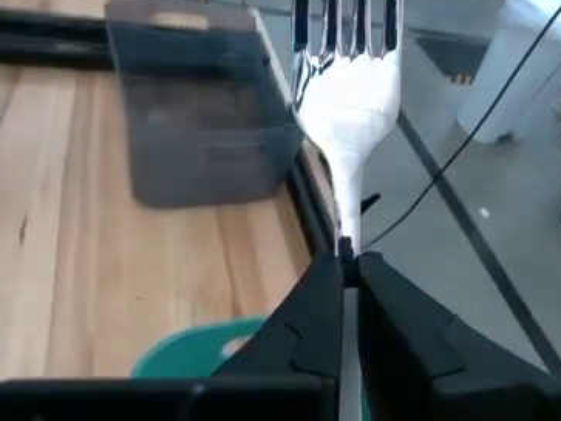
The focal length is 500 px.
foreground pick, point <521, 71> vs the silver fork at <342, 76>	silver fork at <342, 76>
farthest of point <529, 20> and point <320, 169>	point <529, 20>
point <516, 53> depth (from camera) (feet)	6.0
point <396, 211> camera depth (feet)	5.5
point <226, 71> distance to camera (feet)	1.7
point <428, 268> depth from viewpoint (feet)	5.0
